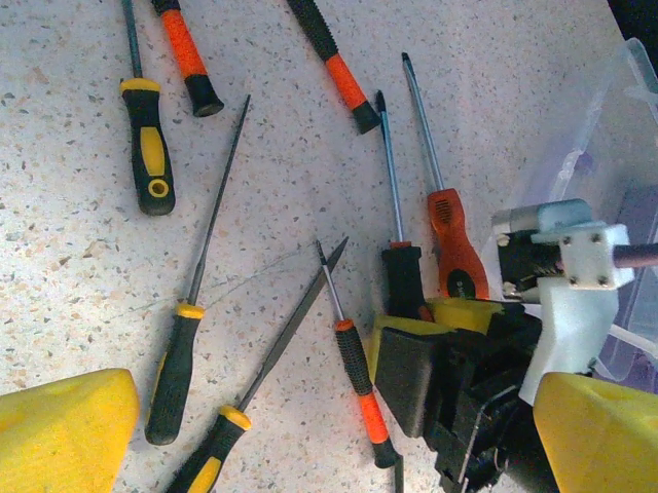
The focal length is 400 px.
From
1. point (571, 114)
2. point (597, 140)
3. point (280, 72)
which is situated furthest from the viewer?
point (597, 140)

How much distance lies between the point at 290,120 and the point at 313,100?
0.070ft

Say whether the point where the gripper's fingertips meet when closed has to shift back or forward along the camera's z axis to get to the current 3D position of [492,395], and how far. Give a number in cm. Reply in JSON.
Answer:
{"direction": "forward", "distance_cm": 6.0}

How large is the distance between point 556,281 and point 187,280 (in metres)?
0.160

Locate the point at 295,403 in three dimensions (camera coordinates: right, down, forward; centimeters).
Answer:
(-1.9, 8.8, 22.3)

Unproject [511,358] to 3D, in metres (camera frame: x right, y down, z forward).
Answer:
(0.081, 0.050, 0.177)

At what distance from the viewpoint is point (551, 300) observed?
0.479 ft

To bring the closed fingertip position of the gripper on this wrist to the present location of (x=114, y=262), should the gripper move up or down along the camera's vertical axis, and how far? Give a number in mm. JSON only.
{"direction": "up", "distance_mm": 27}

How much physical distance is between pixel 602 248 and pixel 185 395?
0.175m

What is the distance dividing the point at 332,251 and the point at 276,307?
0.049m

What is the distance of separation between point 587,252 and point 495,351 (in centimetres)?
5.9

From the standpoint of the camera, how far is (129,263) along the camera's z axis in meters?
0.182

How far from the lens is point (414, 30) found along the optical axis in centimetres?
28.5

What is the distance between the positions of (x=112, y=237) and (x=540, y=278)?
18.0 cm

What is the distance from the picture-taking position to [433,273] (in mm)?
284

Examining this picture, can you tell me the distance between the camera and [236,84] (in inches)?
8.38

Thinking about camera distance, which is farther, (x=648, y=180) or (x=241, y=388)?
(x=648, y=180)

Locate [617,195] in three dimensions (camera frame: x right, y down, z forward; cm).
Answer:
(31.9, -5.6, 43.8)

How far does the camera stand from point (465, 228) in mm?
276

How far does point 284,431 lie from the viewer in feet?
0.717

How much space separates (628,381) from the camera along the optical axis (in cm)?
32.3

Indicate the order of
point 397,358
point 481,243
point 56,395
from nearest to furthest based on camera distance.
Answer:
point 56,395 → point 397,358 → point 481,243

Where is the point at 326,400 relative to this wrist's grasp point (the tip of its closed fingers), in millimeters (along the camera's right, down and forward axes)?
(-3, 56, 140)

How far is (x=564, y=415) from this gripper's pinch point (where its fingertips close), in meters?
0.049

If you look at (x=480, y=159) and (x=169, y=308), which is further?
(x=480, y=159)

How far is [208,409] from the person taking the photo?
0.197m

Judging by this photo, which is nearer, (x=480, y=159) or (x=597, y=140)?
(x=480, y=159)
